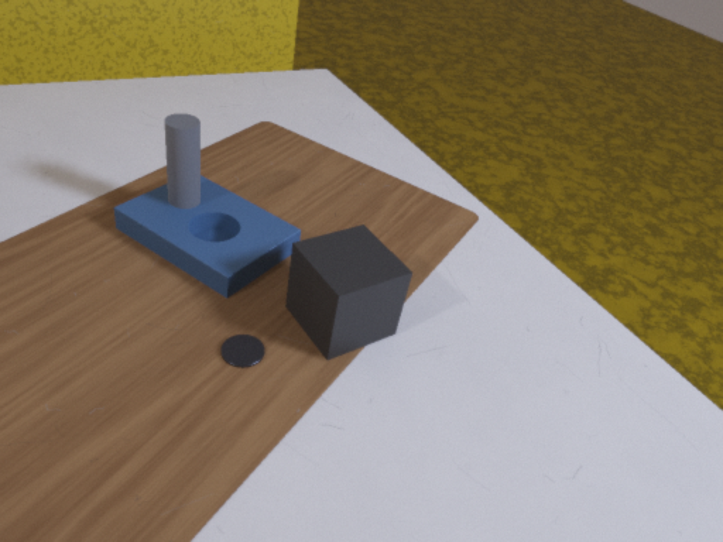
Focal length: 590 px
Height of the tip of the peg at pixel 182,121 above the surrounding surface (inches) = 2.4 inches
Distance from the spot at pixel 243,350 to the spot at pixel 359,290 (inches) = 3.1 inches
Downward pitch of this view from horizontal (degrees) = 38°
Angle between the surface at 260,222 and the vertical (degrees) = 90°
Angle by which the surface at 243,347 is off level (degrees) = 0°
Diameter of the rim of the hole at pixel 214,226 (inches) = 1.4 inches
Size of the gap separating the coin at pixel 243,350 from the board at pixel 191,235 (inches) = 1.4 inches
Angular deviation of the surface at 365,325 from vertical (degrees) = 0°
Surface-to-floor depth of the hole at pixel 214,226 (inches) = 0.6 inches
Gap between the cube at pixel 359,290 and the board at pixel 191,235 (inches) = 1.3 inches
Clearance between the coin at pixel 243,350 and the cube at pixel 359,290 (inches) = 1.1 inches
